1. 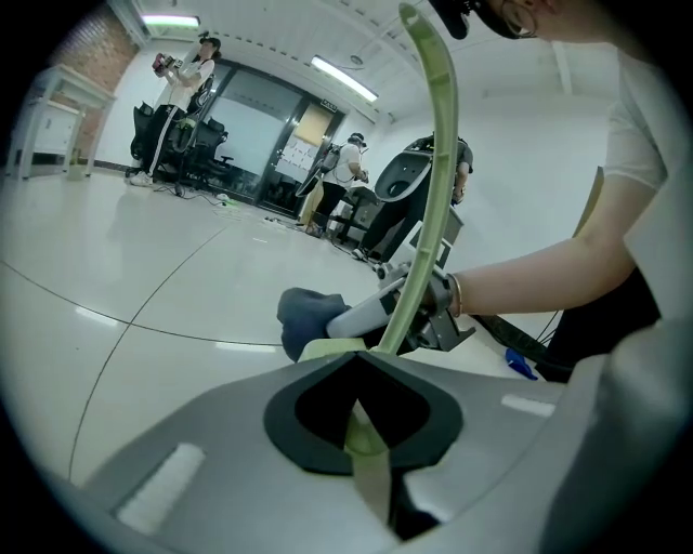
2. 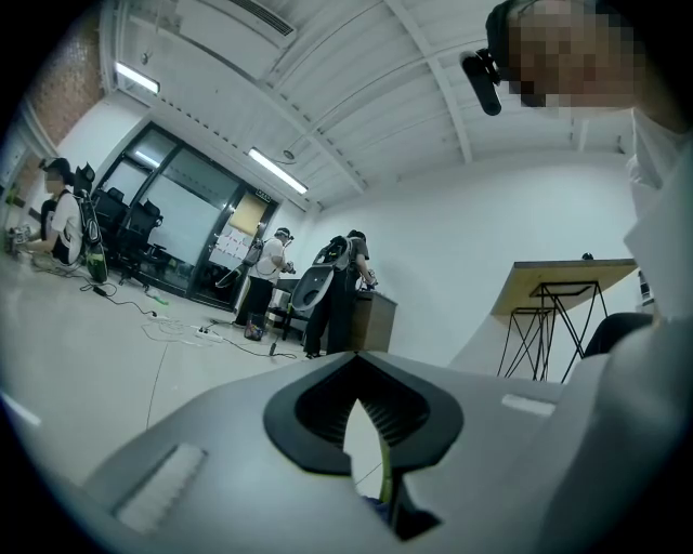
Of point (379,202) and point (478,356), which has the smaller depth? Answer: Point (478,356)
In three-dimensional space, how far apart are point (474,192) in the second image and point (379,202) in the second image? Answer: 139.0 centimeters
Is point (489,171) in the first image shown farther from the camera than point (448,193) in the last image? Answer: No
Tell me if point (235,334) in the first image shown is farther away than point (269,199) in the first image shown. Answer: No
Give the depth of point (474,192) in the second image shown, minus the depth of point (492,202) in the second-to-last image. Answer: 40.1 centimeters
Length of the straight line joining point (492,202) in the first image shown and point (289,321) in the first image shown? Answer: 180.8 centimeters
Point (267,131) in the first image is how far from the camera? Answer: 226.6 centimeters
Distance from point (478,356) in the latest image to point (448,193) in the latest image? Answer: 185.6 centimeters
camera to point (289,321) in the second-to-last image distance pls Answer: 15.3 centimeters
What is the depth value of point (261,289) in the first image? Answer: 35.7 centimeters
